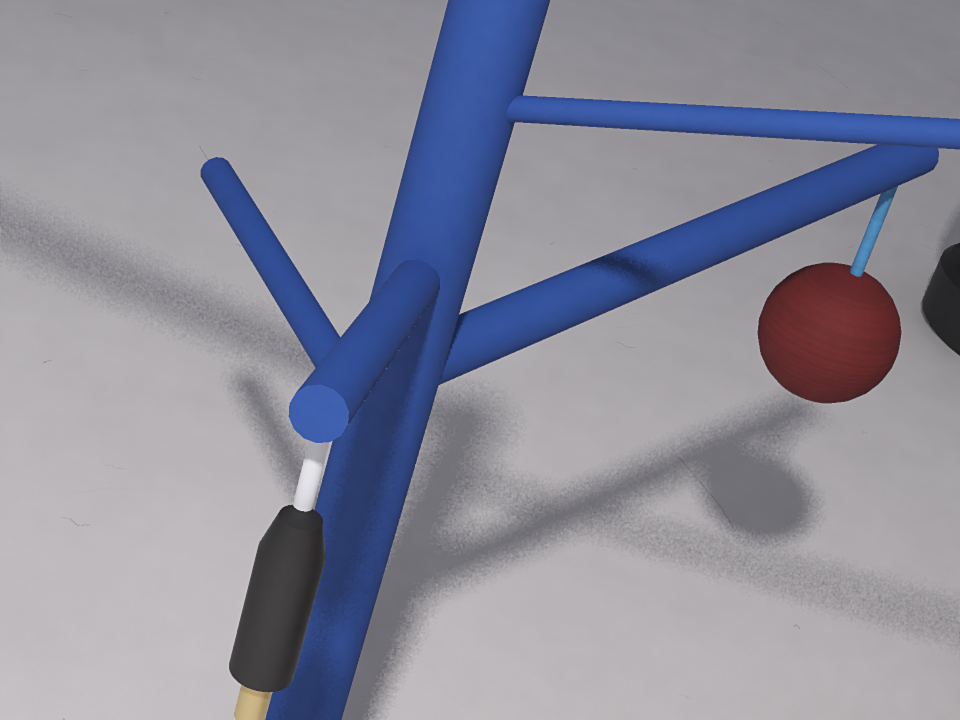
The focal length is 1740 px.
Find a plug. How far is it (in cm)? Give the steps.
Position in the image: (277, 609)
Endpoints: (243, 606), (308, 622)
Size in pixels = √((308 - 243)² + (622 - 606)²) = 67 px
Physical size ≈ 1.1 cm
Depth = focal length × physical size / size in pixels = 1740 × 1.1 / 67 = 28.6 cm
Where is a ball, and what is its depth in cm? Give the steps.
Position in the image: (829, 333)
Endpoints: (763, 306), (895, 359)
Size in pixels = √((895 - 763)² + (359 - 306)²) = 142 px
Physical size ≈ 3.9 cm
Depth = focal length × physical size / size in pixels = 1740 × 3.9 / 142 = 47.8 cm
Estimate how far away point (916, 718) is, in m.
0.607
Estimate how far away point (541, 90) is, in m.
1.113
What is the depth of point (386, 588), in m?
0.591
